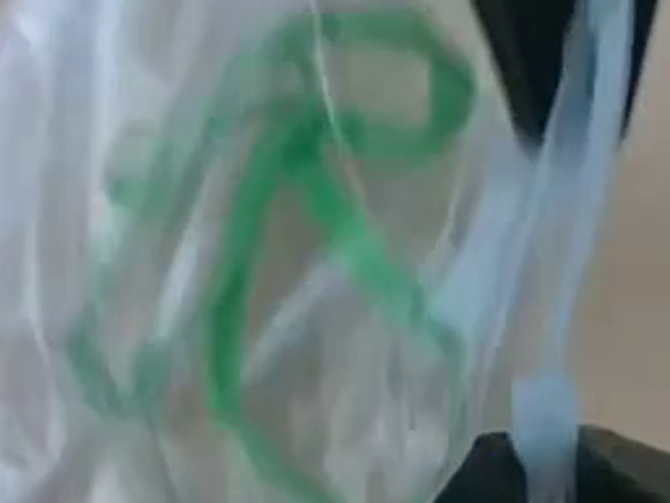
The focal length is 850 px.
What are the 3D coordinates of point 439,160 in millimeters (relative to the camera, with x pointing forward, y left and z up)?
(185, -23, 20)

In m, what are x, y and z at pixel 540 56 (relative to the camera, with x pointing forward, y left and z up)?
(0.096, -0.024, 0.022)

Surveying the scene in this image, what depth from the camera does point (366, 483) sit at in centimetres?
16.0

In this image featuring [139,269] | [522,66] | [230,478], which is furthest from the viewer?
[139,269]

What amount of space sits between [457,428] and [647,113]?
8.0cm

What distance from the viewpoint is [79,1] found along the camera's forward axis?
225 mm

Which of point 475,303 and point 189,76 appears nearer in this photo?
point 475,303

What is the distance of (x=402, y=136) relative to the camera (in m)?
0.19

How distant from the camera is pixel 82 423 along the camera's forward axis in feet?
0.58

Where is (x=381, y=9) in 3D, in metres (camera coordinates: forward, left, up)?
(0.205, -0.012, 0.057)

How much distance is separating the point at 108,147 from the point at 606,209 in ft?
0.37

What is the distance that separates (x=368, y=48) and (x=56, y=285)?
8.8cm

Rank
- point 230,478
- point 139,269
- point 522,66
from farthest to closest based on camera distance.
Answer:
point 139,269
point 230,478
point 522,66

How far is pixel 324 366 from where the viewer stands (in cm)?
17.2

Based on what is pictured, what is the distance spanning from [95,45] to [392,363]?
111mm

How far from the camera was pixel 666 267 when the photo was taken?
0.16 metres

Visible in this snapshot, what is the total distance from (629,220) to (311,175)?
0.227 ft

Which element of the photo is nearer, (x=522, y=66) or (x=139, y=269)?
(x=522, y=66)

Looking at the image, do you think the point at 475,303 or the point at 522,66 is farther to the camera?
the point at 475,303

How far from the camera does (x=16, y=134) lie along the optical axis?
21.2 centimetres

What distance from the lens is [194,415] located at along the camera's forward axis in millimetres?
174

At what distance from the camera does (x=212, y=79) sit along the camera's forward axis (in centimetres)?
20.7
